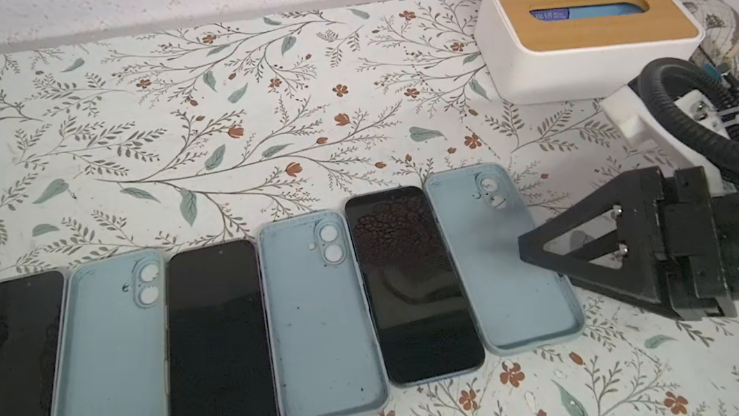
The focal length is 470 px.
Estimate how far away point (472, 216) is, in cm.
39.0
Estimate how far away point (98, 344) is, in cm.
33.8
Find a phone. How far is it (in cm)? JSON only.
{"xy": [409, 278], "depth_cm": 35.5}
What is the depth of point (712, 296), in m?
0.226
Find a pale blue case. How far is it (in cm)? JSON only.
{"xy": [524, 303], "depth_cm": 34.6}
